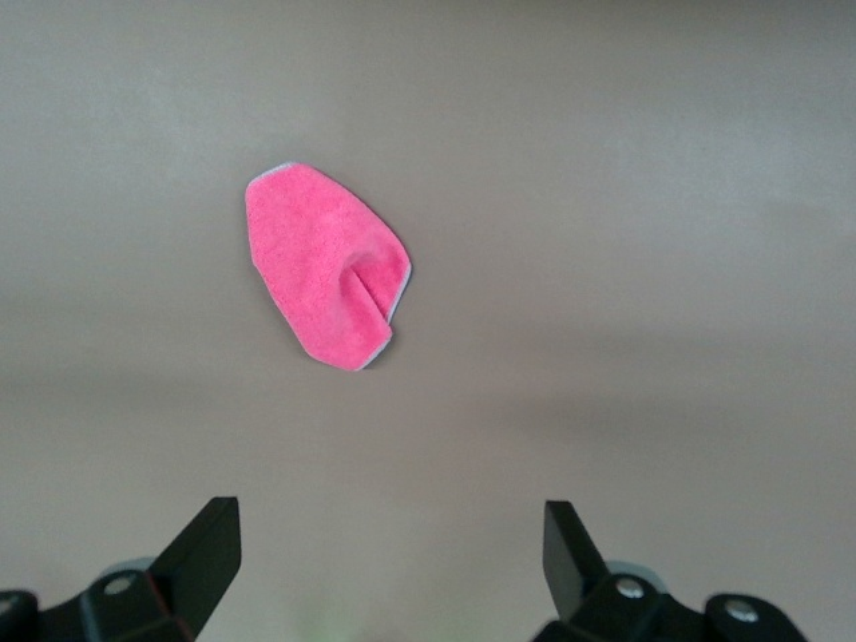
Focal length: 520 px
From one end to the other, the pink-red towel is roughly 22.0 centimetres.
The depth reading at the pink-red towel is 53.4 centimetres.
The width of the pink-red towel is 14.2 centimetres.
